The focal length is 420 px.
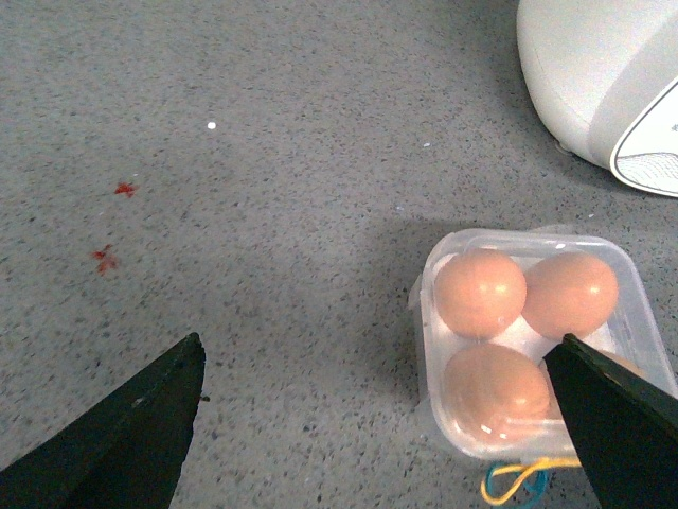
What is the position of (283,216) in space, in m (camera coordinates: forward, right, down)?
(0.253, -0.033, -0.026)

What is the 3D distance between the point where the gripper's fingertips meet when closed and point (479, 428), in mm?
87

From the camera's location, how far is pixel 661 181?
0.268 meters

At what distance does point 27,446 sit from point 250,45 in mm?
290

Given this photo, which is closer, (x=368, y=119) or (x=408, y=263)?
(x=408, y=263)

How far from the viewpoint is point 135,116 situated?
0.273m

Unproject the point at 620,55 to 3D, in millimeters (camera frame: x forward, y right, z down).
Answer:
(234, 157, -115)

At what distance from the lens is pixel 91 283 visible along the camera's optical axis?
0.715ft

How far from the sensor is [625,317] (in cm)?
19.6

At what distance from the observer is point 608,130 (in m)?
0.251

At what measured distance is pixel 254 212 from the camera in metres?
0.251

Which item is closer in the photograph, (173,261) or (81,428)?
(81,428)

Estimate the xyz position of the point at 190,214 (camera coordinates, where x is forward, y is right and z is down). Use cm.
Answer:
(24.5, -8.6, -2.7)

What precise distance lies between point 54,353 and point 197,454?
3.33 inches

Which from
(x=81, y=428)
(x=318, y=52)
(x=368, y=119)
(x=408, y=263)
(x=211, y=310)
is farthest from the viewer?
(x=318, y=52)

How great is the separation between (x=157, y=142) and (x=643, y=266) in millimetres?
324

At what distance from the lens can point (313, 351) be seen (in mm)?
218

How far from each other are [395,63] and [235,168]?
0.537 ft

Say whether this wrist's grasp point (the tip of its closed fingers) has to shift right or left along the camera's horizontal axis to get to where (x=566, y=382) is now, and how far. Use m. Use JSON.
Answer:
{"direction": "right", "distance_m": 0.042}

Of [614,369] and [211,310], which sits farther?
[211,310]

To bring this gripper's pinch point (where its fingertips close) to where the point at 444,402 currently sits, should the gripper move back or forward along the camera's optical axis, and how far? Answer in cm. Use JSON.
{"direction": "forward", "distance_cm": 7.0}

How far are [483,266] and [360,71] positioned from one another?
0.680 ft

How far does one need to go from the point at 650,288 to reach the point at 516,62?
213 millimetres

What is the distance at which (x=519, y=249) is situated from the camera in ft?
0.651

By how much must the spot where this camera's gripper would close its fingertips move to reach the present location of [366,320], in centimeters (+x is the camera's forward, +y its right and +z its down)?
(12.8, 0.6, 1.1)

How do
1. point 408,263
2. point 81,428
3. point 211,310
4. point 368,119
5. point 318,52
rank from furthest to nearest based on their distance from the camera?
point 318,52 → point 368,119 → point 408,263 → point 211,310 → point 81,428

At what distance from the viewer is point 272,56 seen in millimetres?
318
